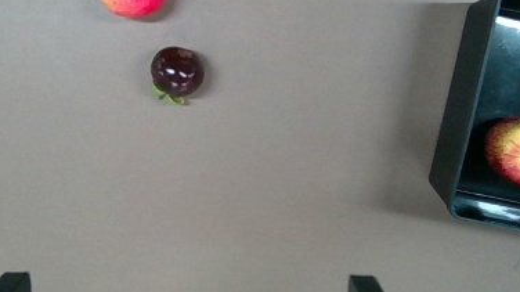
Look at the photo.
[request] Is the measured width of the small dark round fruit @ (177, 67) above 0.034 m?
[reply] yep
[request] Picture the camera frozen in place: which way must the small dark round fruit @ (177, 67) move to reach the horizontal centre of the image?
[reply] right
